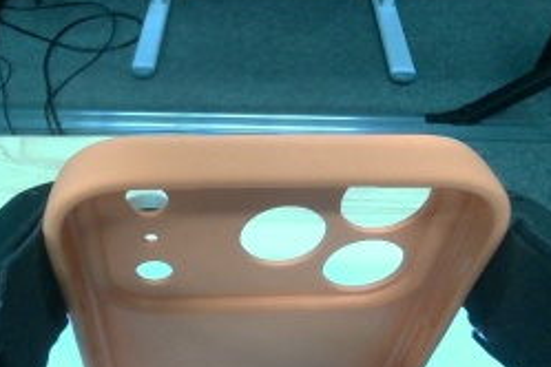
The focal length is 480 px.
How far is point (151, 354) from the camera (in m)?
0.098
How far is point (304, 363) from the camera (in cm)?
10.2
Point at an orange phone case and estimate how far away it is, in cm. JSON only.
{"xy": [251, 350], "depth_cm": 9.8}
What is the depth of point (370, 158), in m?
0.070
